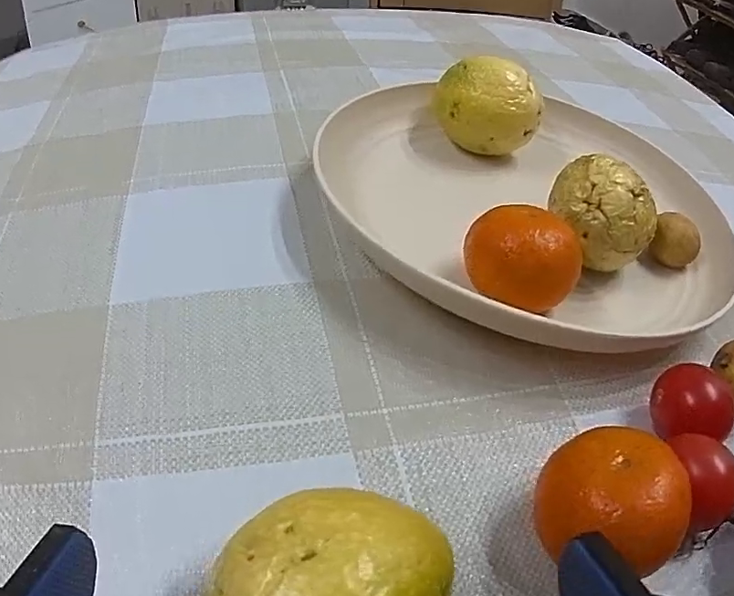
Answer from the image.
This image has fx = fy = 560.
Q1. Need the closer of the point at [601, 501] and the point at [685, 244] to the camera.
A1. the point at [601, 501]

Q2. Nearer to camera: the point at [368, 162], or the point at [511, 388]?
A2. the point at [511, 388]

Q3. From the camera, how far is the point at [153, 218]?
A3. 28.7 cm

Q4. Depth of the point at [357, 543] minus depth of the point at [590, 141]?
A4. -25.2 cm

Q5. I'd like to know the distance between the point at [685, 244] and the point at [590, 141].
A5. 12.2 cm

